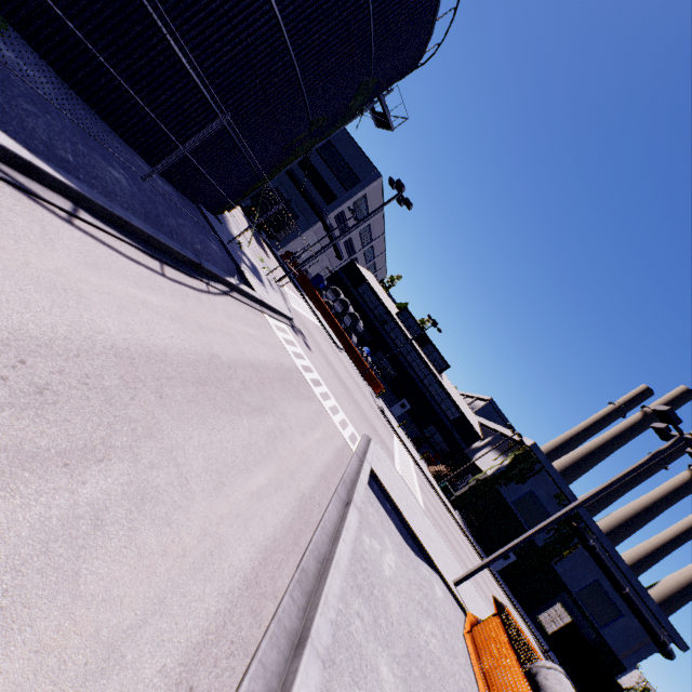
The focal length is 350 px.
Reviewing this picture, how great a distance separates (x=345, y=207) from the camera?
40.9 metres

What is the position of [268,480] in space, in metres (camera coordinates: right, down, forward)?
(-1.33, 2.32, 5.96)

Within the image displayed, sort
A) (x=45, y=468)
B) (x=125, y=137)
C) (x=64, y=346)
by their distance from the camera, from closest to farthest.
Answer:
(x=45, y=468) < (x=64, y=346) < (x=125, y=137)

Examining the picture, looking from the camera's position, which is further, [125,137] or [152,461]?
[125,137]

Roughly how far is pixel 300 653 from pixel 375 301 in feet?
151

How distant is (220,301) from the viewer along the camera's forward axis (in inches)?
388

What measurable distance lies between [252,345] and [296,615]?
22.7 feet

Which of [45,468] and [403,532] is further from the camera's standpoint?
[403,532]

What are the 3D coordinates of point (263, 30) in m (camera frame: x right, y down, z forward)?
(-2.51, -9.55, 10.48)

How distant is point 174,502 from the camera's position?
3.81m

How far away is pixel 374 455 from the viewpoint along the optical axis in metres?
14.8

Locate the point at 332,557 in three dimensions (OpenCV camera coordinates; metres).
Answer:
(-0.23, 3.53, 5.79)

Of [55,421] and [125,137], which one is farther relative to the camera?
[125,137]

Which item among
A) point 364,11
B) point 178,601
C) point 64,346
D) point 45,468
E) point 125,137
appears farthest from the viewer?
point 364,11

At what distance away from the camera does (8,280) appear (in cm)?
367

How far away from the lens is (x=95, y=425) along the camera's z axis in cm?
352

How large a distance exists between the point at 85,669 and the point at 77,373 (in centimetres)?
262

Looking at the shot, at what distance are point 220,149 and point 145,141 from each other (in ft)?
8.51

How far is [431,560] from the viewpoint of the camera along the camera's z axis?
40.3 feet

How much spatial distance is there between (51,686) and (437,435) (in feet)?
154

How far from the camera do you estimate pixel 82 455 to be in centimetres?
319

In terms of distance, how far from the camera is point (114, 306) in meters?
5.09

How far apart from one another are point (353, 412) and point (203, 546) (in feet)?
49.2
